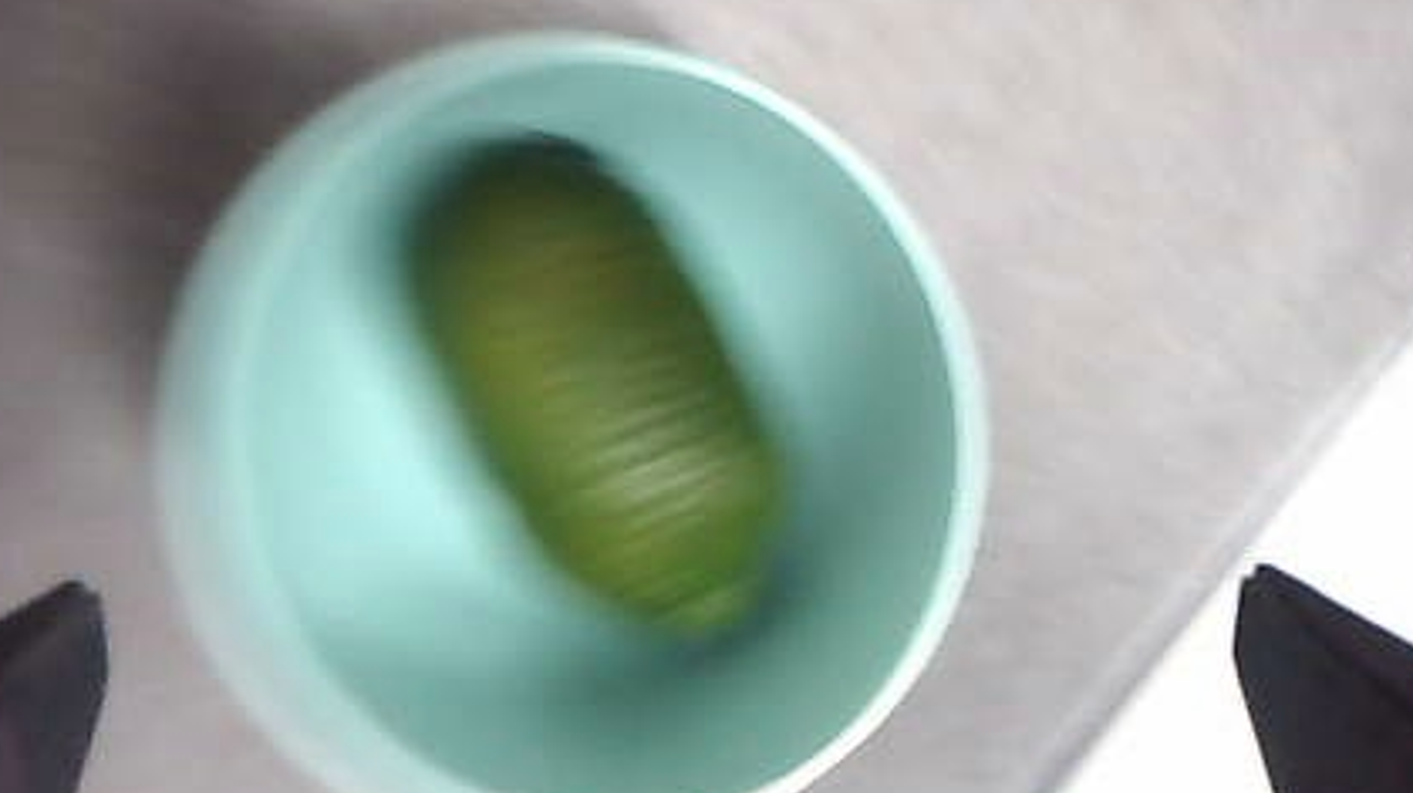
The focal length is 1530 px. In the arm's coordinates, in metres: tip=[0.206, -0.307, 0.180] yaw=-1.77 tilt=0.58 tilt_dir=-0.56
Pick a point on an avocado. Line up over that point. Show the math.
Avocado: pixel (595, 389)
Where the gripper would land: (491, 570)
Error right in the picture ~ 0.012 m
Error up in the picture ~ 0.029 m
Picture right, in the arm's axes = (cos(yaw), sin(yaw)) = (cos(-1.77), sin(-1.77)) = (-0.198, -0.980)
Picture up, in the arm's axes = (-sin(yaw), cos(yaw)) = (0.980, -0.198)
Move = error right * picture right + error up * picture up = 0.012 * (-0.198, -0.980) + 0.029 * (0.980, -0.198) = (0.026, -0.018) m
New position = tip + move = (0.206, -0.307) + (0.026, -0.018) = (0.232, -0.325) m
Length of the move = sqrt(0.026**2 + (-0.018)**2) = 0.032 m
Lined up before moving (within 0.02 m)? 0.032 >= 0.02, so no
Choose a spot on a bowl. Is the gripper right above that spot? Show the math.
Bowl: pixel (905, 416)
Where the gripper would land: (491, 570)
Error right in the picture ~ 0.065 m
Error up in the picture ~ 0.025 m
Picture right, in the arm's axes = (cos(yaw), sin(yaw)) = (cos(-1.77), sin(-1.77)) = (-0.198, -0.980)
Picture up, in the arm's axes = (-sin(yaw), cos(yaw)) = (0.980, -0.198)
Move = error right * picture right + error up * picture up = 0.065 * (-0.198, -0.980) + 0.025 * (0.980, -0.198) = (0.012, -0.069) m
New position = tip + move = (0.206, -0.307) + (0.012, -0.069) = (0.218, -0.376) m
Length of the move = sqrt(0.012**2 + (-0.069)**2) = 0.070 m
Lined up (within 0.02 m)? 0.070 >= 0.02, so no
